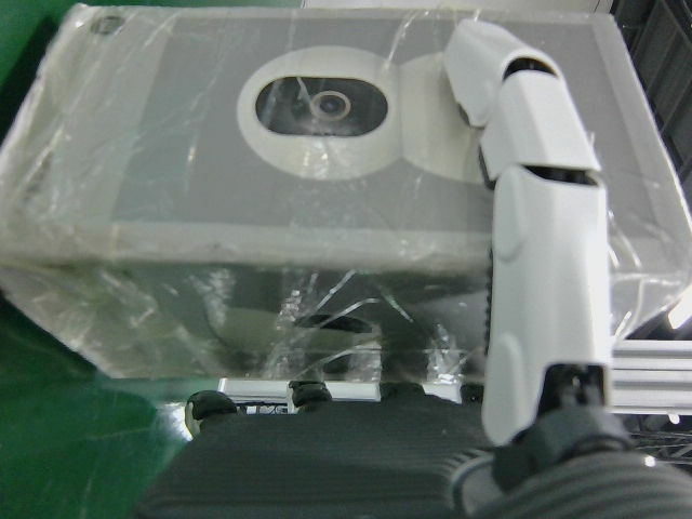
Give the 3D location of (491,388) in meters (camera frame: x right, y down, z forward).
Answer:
(0.027, 0.024, 0.094)

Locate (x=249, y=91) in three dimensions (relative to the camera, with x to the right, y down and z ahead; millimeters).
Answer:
(-35, -61, 177)

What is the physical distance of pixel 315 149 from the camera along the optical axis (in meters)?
0.168

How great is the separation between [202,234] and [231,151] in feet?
0.105

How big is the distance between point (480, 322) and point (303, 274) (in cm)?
7.0

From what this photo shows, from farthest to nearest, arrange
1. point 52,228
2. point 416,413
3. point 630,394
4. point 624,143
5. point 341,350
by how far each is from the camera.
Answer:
point 630,394 > point 341,350 > point 624,143 > point 52,228 > point 416,413

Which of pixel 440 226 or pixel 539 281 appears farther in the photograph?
pixel 440 226

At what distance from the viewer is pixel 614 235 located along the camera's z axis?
0.512 feet

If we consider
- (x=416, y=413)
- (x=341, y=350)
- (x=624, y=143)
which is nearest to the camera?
(x=416, y=413)

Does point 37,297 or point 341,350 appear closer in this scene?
point 37,297

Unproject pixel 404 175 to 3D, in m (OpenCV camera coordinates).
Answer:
(0.019, -0.029, 0.164)

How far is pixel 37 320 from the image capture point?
0.578ft

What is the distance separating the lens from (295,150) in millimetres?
167

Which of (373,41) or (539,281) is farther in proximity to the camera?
(373,41)

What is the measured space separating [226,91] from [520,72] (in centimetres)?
10.8

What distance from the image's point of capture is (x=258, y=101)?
176mm

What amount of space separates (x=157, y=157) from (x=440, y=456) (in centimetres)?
12.7

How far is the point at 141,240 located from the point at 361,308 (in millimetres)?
75

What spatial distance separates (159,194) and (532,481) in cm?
13.1

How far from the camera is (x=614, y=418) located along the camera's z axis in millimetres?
85

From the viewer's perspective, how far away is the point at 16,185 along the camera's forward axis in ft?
0.494

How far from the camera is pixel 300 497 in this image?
0.090 metres

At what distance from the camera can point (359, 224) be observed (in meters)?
0.156
